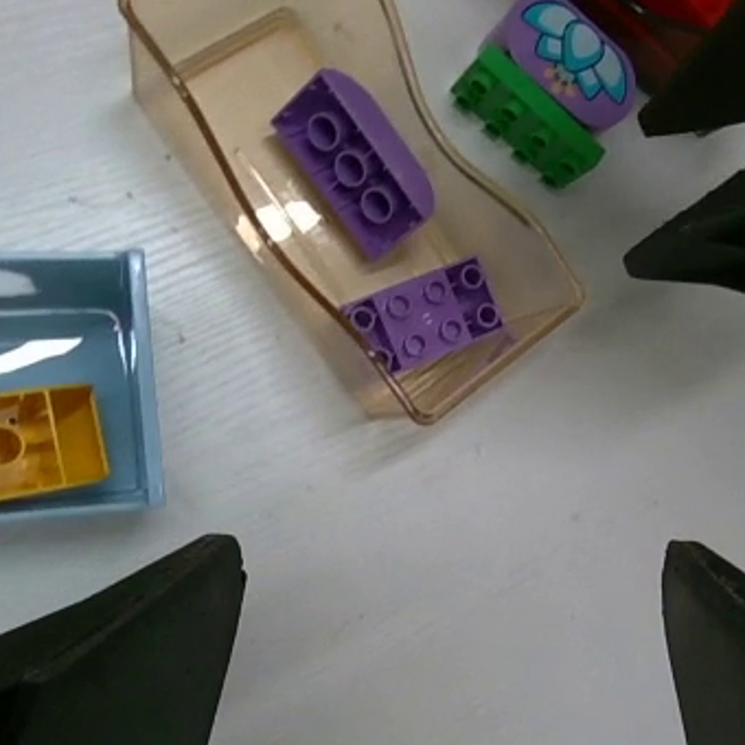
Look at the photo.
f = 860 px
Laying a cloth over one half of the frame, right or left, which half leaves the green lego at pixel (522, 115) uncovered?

left

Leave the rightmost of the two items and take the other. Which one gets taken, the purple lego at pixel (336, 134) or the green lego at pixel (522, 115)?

the purple lego

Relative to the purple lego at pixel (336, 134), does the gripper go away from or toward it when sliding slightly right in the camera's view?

away from

